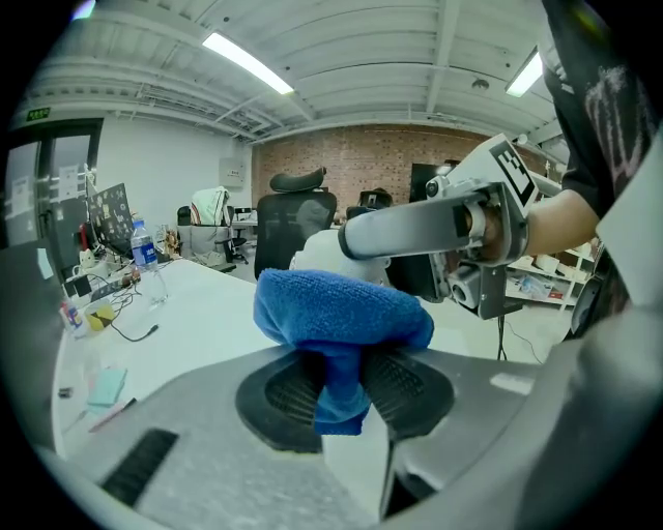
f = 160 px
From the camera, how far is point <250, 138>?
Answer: Looks like 277 centimeters.
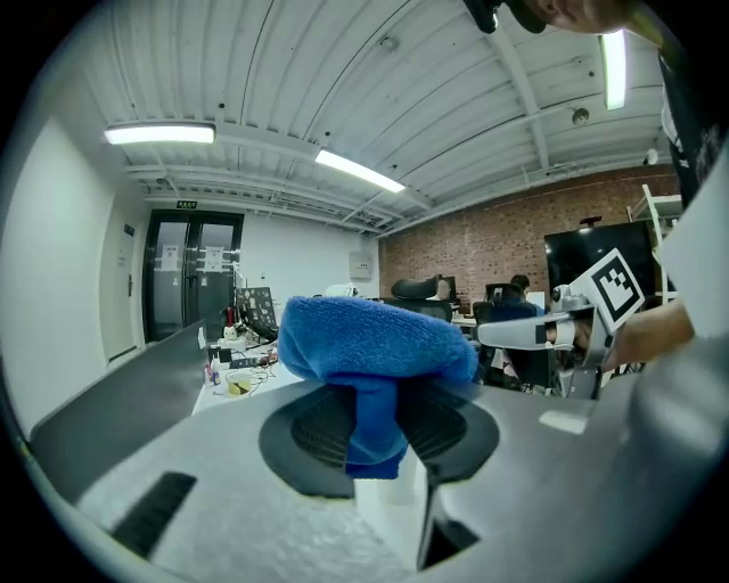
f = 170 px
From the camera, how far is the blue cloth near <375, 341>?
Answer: Looks like 8 centimeters.
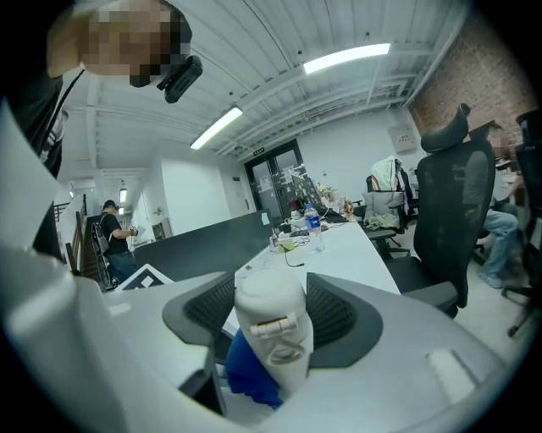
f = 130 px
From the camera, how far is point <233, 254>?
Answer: Looks like 56 centimeters.
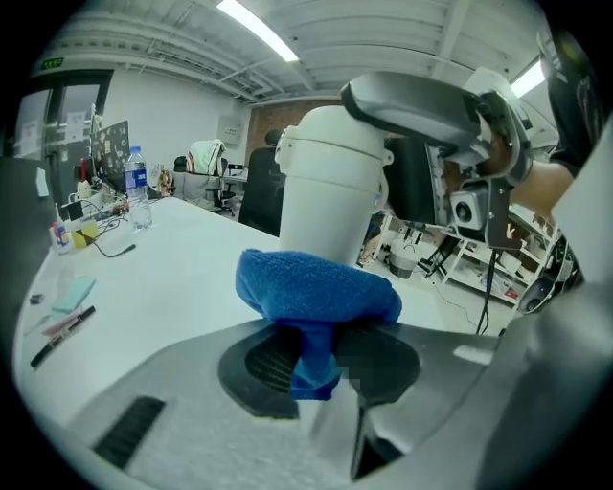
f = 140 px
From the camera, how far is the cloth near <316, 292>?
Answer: Looks like 7 centimeters.
